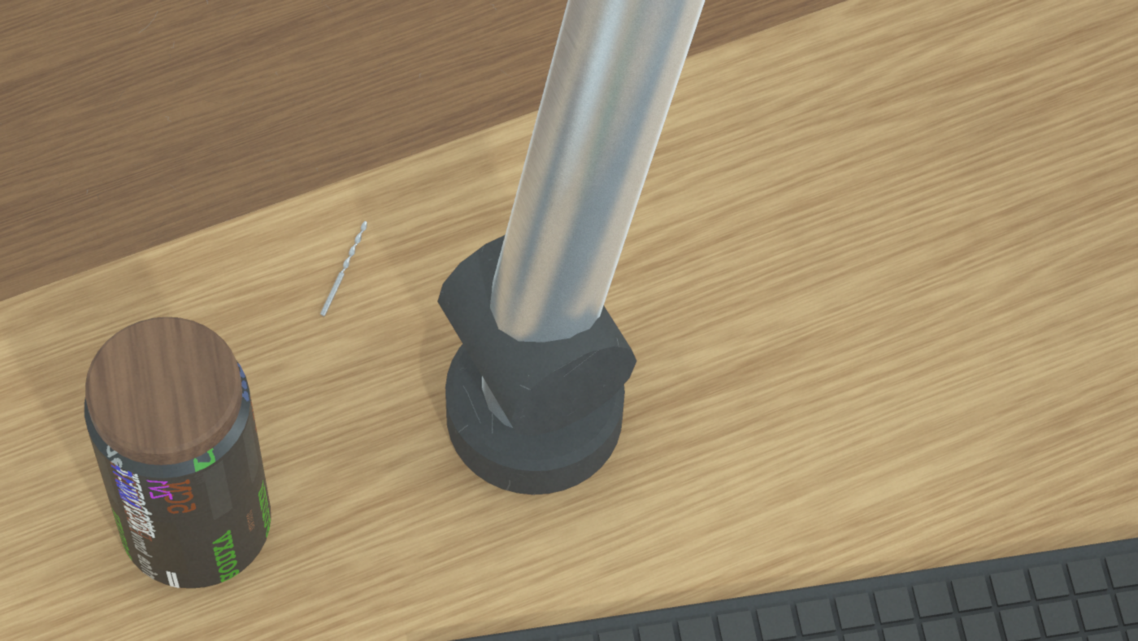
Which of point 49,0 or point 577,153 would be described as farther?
point 49,0

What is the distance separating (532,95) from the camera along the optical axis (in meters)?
2.52

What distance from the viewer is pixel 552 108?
1.09 meters

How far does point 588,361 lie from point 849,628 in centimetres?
18.3

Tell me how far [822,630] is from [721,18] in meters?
1.38

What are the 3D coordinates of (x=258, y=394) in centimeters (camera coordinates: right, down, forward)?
(-15.5, 3.7, 133.2)

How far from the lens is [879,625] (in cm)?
126.6

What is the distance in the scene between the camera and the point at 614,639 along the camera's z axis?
1256mm

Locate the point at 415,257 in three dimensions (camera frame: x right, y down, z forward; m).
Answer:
(-0.079, -0.032, 1.372)

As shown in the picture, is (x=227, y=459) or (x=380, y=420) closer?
(x=227, y=459)

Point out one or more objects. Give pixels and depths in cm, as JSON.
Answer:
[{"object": "jar", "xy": [178, 451], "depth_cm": 115.4}]

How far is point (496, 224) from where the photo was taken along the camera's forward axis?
138.3 cm

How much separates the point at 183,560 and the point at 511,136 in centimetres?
30.4

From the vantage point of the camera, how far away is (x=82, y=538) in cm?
129.3

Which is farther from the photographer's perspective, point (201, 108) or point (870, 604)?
point (201, 108)

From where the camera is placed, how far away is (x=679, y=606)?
127.0cm

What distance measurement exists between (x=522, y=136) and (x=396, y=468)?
0.20 meters

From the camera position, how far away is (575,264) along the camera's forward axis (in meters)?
1.16
